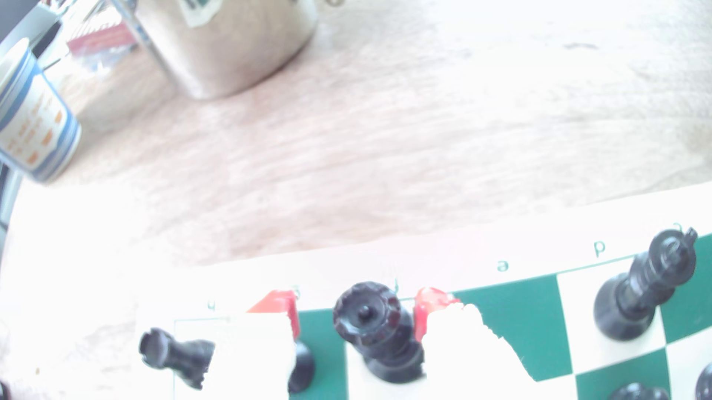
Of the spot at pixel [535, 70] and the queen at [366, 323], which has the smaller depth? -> The queen at [366, 323].
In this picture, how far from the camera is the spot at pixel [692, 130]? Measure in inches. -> 6.2 in.
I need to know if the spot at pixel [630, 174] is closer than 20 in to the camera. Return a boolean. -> True
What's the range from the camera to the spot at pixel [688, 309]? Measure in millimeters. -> 125 mm.
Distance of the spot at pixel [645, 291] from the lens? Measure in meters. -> 0.102 m.
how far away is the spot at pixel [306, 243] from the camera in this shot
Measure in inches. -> 6.9 in.
